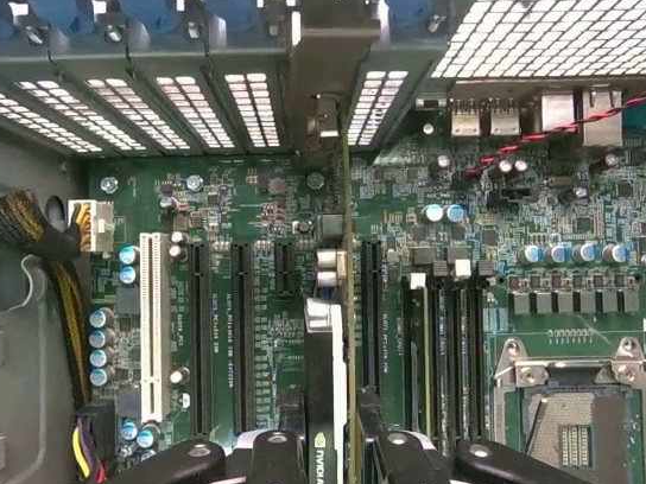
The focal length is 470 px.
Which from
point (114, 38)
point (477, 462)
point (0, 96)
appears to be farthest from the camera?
point (0, 96)

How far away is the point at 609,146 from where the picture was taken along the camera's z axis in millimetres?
207

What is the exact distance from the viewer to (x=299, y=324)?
22.6 centimetres

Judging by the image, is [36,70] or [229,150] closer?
[36,70]

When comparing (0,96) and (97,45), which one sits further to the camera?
(0,96)

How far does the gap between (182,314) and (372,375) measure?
9.6 cm

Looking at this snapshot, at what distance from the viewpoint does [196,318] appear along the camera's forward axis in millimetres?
223

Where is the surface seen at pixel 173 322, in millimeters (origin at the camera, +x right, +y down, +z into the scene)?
(-72, 39, 223)

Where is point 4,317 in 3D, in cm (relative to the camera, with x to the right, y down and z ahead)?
(-12.1, 2.9, 17.1)

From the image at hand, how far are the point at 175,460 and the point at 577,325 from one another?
0.676ft

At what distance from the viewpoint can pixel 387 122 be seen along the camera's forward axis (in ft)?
0.615

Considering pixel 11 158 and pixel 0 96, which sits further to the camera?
pixel 11 158

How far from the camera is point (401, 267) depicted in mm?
229

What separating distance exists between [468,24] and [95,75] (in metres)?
0.114

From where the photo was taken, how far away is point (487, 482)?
9.3cm

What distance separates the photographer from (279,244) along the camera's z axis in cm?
22.2

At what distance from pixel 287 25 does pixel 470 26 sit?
67 millimetres

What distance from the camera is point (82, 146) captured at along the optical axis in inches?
8.00

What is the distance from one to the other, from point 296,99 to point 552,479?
122mm

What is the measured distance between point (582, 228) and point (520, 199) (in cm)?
3.3

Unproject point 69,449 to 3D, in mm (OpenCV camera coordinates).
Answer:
(-120, 98, 212)

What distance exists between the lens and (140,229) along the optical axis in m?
0.226

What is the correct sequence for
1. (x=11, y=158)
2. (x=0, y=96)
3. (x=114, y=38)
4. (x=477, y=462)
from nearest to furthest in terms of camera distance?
(x=477, y=462), (x=114, y=38), (x=0, y=96), (x=11, y=158)
